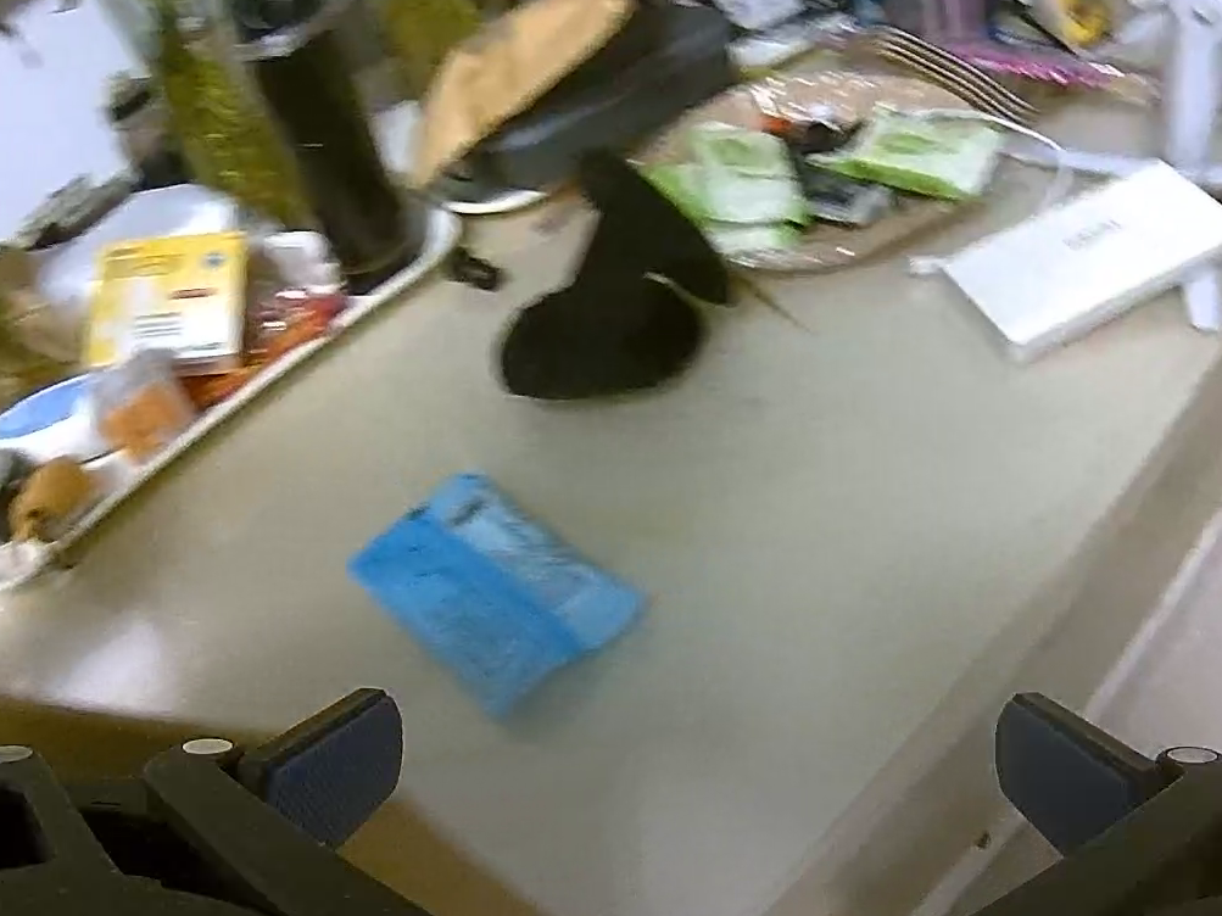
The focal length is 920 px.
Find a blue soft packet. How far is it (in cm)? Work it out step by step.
Position in the image: (487, 587)
Edge pixels: (430, 652), (549, 532)
Span in the image = sqrt((549 - 430)^2 + (652 - 532)^2) = 169 px
True span: about 7.5 cm
Distance from the camera = focal length * true span / span in the image = 920 * 7.5 / 169 = 40.8 cm
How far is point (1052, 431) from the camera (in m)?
0.410
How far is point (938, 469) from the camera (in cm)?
40.7
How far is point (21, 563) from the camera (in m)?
0.472
